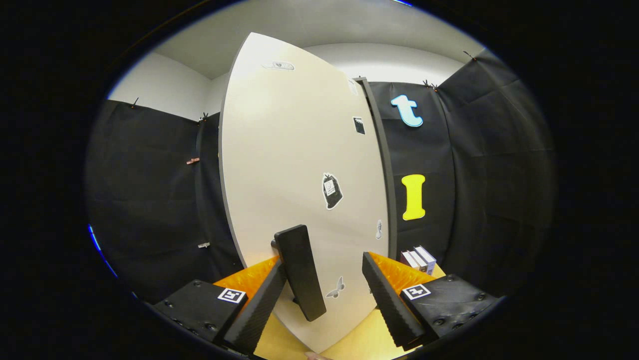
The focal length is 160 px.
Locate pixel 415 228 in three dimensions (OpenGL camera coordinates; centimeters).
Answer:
(52.1, -27.3, -79.4)

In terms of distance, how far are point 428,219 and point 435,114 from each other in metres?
0.713

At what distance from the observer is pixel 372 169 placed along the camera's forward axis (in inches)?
11.66

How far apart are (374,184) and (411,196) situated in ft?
2.046

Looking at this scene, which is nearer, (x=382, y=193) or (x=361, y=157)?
(x=361, y=157)

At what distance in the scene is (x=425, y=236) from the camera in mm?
783

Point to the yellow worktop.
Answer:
[369,340]

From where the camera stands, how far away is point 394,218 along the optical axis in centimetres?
34.3

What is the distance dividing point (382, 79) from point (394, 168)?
2.215 ft

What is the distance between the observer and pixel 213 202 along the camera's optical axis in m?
0.879

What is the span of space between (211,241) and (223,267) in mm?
232

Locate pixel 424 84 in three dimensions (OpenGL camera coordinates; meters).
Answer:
(0.669, 0.773, -0.714)

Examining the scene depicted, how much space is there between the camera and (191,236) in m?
0.733

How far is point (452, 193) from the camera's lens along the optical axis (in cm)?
72.9

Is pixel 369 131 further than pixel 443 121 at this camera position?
No

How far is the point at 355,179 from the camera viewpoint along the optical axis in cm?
24.5

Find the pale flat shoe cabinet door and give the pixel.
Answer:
(299, 165)

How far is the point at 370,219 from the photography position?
273 millimetres

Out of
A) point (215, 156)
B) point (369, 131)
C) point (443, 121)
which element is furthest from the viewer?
point (215, 156)
